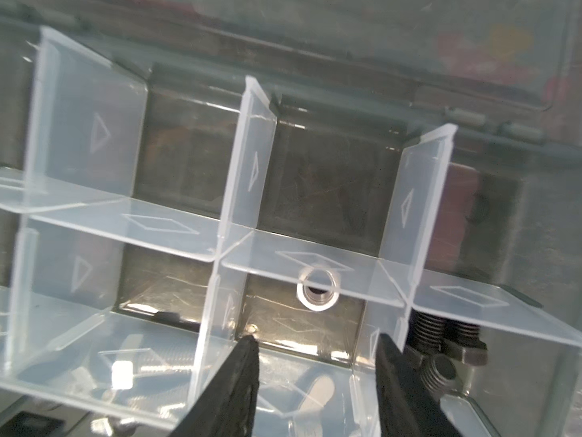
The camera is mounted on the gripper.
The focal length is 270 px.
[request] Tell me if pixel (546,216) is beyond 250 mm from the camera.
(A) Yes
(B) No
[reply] B
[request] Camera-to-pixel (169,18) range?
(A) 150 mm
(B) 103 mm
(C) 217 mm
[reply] A
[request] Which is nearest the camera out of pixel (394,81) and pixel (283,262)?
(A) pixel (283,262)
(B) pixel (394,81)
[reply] A
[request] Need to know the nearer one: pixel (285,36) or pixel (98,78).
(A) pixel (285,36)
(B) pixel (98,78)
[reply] B
